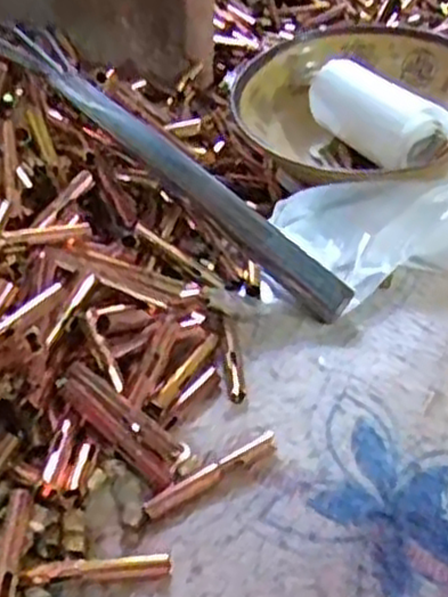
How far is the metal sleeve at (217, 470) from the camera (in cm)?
37.0
